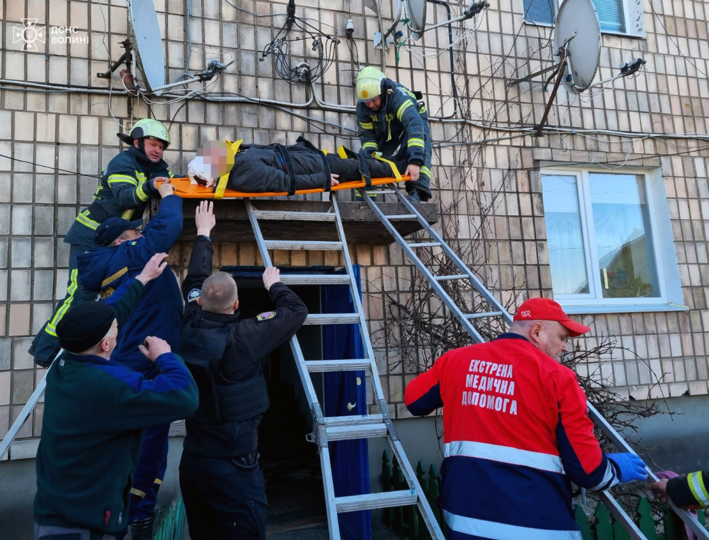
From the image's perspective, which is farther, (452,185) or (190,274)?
(452,185)

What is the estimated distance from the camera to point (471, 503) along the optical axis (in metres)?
2.27

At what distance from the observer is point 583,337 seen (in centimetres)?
566

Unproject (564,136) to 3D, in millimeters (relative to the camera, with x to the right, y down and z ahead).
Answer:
(2336, -1494, 6113)

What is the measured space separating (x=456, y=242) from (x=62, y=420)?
4.05 m

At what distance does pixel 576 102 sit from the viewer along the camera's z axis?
20.3 ft

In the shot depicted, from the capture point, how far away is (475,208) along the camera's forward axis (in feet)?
18.5

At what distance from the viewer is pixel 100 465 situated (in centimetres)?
224

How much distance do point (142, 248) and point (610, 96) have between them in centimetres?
543

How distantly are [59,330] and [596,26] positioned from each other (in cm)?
533

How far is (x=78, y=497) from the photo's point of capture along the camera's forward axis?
2.21m

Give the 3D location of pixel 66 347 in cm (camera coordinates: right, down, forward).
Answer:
(-118, 32, 225)

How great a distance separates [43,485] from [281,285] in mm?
1483

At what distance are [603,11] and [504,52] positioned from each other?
160 cm

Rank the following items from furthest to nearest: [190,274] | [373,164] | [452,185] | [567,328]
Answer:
[452,185], [373,164], [190,274], [567,328]

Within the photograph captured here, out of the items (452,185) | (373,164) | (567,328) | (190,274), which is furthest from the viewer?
(452,185)

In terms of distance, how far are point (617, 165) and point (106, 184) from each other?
5319mm

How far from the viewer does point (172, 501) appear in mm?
4340

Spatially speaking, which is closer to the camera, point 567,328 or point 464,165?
point 567,328

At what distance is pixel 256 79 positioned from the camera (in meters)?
5.22

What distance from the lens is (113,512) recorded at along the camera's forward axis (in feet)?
7.55

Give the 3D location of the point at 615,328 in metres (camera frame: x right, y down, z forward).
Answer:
(2.76, 0.62, 5.80)

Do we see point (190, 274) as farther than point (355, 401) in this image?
No
